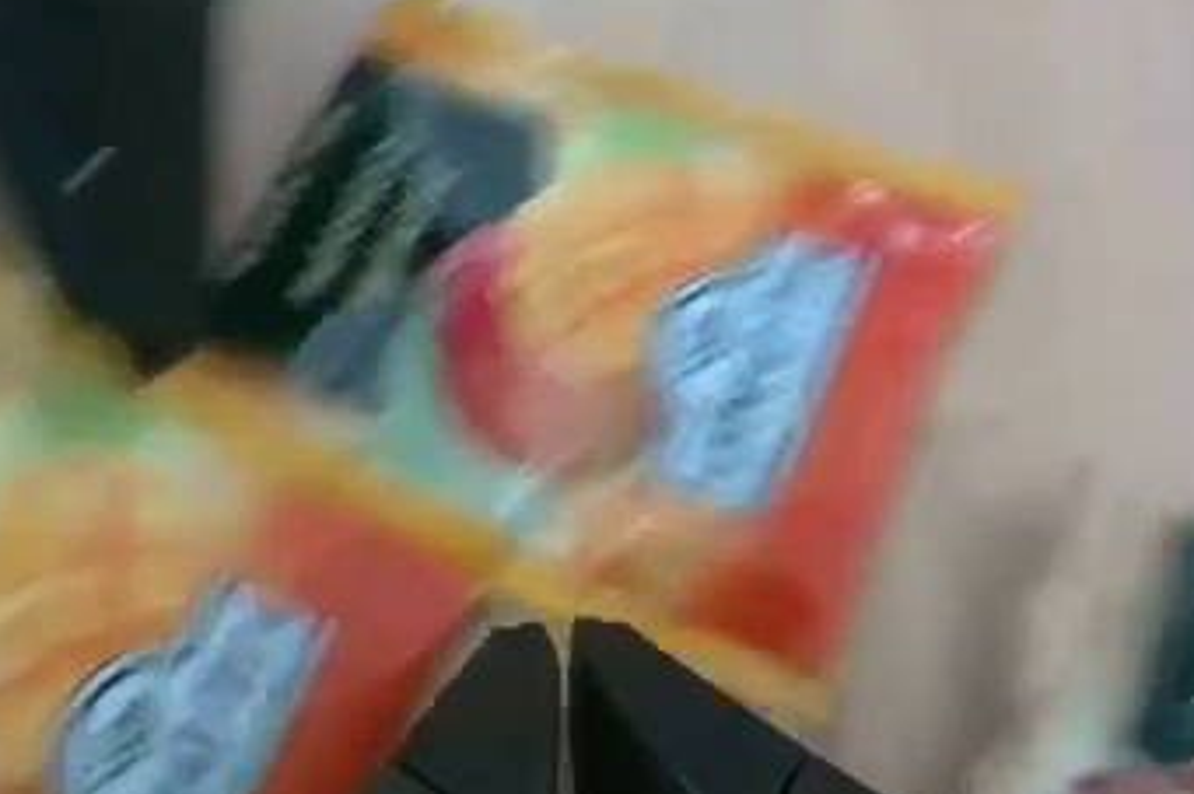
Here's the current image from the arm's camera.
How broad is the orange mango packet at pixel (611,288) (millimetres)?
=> 73
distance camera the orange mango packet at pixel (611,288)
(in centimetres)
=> 11.9
